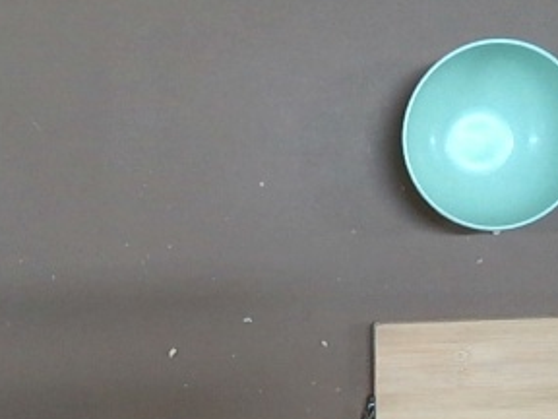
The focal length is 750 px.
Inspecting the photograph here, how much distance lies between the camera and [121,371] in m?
0.59

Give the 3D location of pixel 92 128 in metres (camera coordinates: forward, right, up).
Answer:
(0.591, -0.145, 0.061)

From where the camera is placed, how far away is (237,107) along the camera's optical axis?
0.59 m

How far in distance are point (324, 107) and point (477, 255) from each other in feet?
0.54

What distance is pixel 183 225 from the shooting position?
0.59 meters

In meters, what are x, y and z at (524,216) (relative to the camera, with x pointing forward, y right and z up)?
(0.542, 0.176, -0.006)

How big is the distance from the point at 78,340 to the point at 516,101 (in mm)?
385

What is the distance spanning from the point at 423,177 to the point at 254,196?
0.426ft

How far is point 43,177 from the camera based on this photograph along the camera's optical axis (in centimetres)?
59.3

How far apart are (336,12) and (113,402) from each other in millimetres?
352

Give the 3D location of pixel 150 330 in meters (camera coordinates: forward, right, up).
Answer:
(0.593, -0.103, -0.097)

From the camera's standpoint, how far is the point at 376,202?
0.59 m

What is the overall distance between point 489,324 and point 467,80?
18.6 centimetres

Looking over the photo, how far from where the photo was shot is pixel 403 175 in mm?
588

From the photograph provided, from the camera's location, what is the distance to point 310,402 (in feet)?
1.94

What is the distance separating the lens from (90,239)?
593 millimetres

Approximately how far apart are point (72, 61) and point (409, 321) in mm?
330

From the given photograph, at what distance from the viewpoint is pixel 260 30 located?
1.927ft
